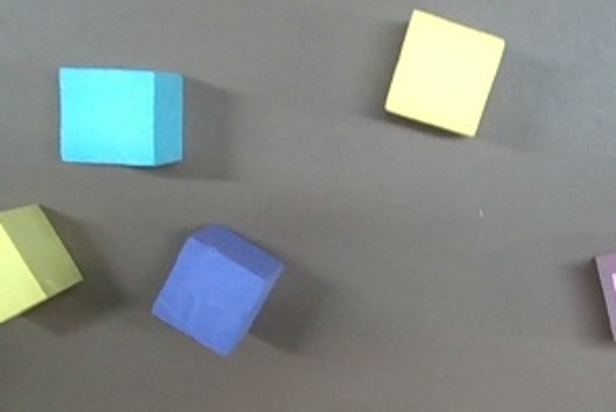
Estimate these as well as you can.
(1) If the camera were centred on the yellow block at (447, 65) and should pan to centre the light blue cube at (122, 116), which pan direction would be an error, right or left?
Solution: right
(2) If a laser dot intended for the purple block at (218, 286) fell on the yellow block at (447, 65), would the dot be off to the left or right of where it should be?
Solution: right
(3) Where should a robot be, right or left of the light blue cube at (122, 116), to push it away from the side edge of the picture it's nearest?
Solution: left
